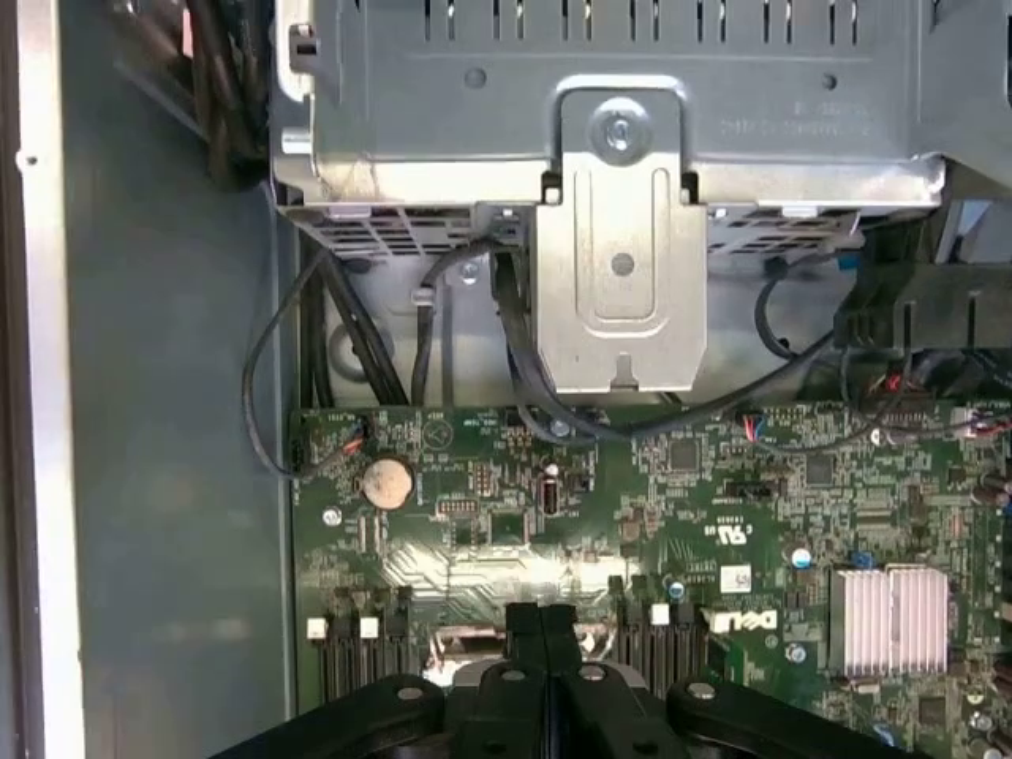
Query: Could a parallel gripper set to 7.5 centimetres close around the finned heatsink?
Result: yes
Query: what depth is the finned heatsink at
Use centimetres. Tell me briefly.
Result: The depth is 25.8 centimetres.
